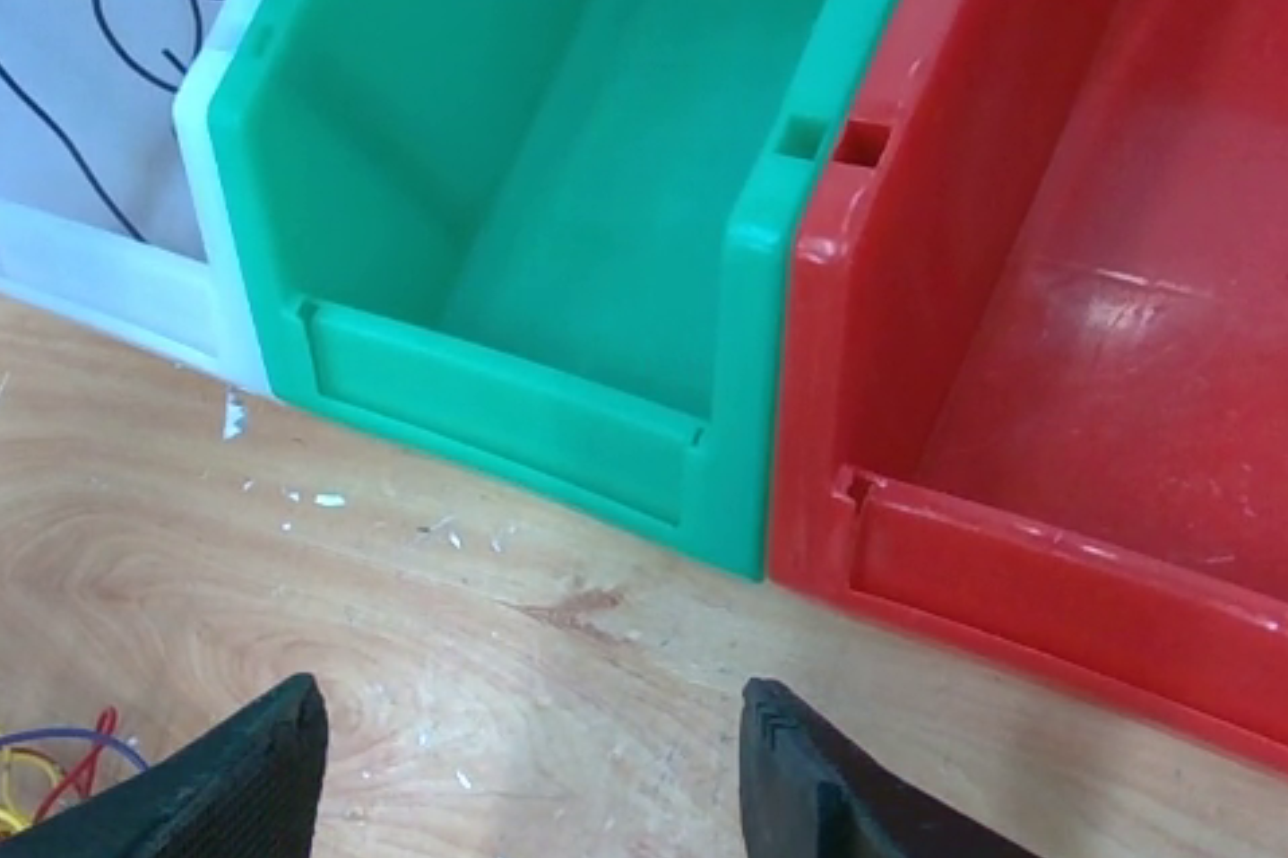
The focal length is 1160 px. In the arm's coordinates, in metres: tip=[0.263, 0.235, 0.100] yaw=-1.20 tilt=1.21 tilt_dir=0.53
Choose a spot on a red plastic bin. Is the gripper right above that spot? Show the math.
Red plastic bin: at (1259, 359)
Spot straight below the gripper: (729, 788)
Error right in the image ≈ 0.103 m
Error up in the image ≈ 0.071 m
Image right, in the arm's axes = (cos(yaw), sin(yaw)) = (cos(-1.20), sin(-1.20)) = (0.362, -0.932)
Image up, in the arm's axes = (-sin(yaw), cos(yaw)) = (0.932, 0.362)
Move = error right × image right + error up × image up = 0.103 × (0.362, -0.932) + 0.071 × (0.932, 0.362) = (0.103, -0.070) m
New position = tip + move = (0.263, 0.235) + (0.103, -0.070) = (0.366, 0.165) m
Length of the move = √(0.103² + (-0.070)²) = 0.125 m
Lined up (within 0.02 m)? 0.125 ≥ 0.02, so no
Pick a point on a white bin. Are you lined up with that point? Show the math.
White bin: at (41, 246)
Spot straight below the gripper: (729, 788)
Error right in the image ≈ -0.158 m
Error up in the image ≈ 0.135 m
Image right, in the arm's axes = (cos(yaw), sin(yaw)) = (cos(-1.20), sin(-1.20)) = (0.362, -0.932)
Image up, in the arm's axes = (-sin(yaw), cos(yaw)) = (0.932, 0.362)
Move = error right × image right + error up × image up = -0.158 × (0.362, -0.932) + 0.135 × (0.932, 0.362) = (0.069, 0.196) m
New position = tip + move = (0.263, 0.235) + (0.069, 0.196) = (0.332, 0.431) m
Length of the move = √(0.069² + 0.196²) = 0.208 m
Lined up (within 0.02 m)? 0.208 ≥ 0.02, so no
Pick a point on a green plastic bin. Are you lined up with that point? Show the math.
Green plastic bin: at (531, 103)
Spot straight below the gripper: (729, 788)
Error right in the image ≈ -0.040 m
Error up in the image ≈ 0.166 m
Image right, in the arm's axes = (cos(yaw), sin(yaw)) = (cos(-1.20), sin(-1.20)) = (0.362, -0.932)
Image up, in the arm's axes = (-sin(yaw), cos(yaw)) = (0.932, 0.362)
Move = error right × image right + error up × image up = -0.040 × (0.362, -0.932) + 0.166 × (0.932, 0.362) = (0.140, 0.097) m
New position = tip + move = (0.263, 0.235) + (0.140, 0.097) = (0.403, 0.332) m
Length of the move = √(0.140² + 0.097²) = 0.170 m
Lined up (within 0.02 m)? 0.170 ≥ 0.02, so no
